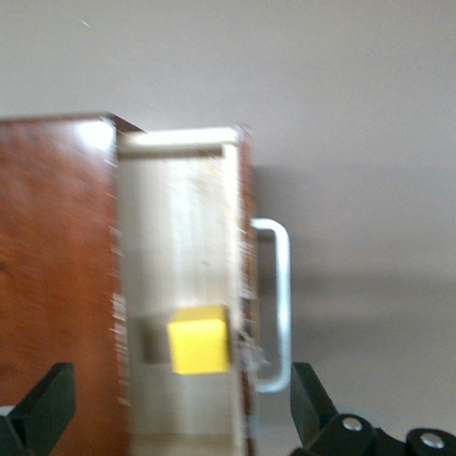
The estimated depth of the yellow block at (198, 330) from the camera is 33 centimeters.
